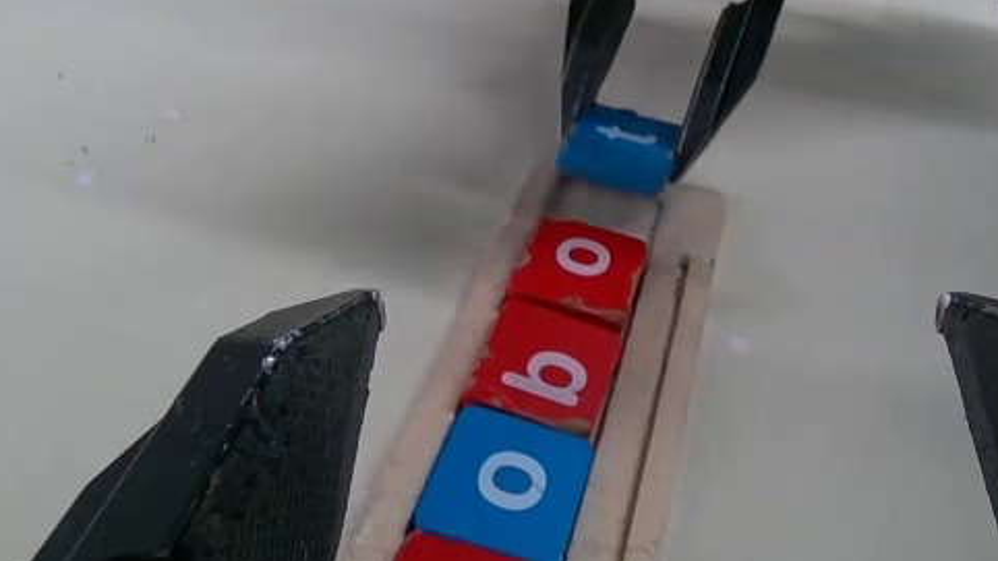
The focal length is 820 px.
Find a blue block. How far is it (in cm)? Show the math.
Position in the image: (508, 485)
Opposite edges: (436, 463), (578, 506)
Size in pixels = √((578 − 436)² + (506 − 463)²) = 148 px
True size ≈ 3.1 cm
Depth = focal length × true size / size in pixels = 820 × 3.1 / 148 = 17.2 cm
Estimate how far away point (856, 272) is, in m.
0.24
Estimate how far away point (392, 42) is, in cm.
28.9
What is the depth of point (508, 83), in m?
0.28
